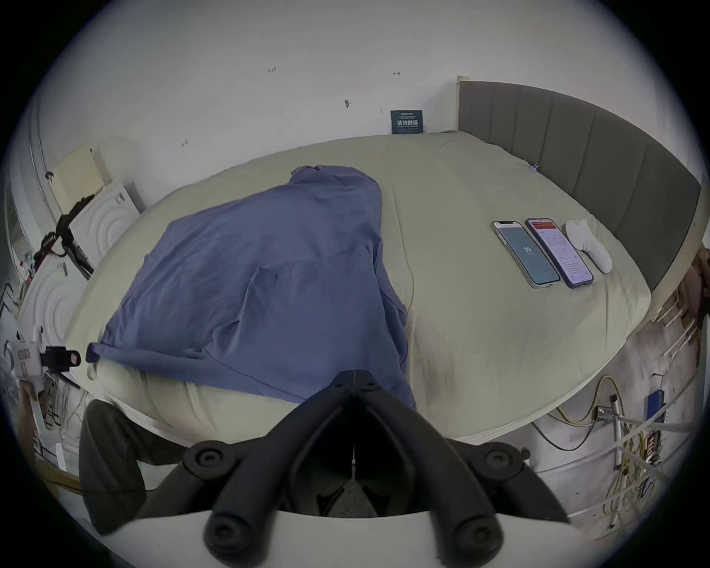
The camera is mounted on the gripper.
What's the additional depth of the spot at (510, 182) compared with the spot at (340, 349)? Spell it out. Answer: Nineteen centimetres
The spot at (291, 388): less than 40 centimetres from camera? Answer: Yes
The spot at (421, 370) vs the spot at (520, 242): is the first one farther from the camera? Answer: No
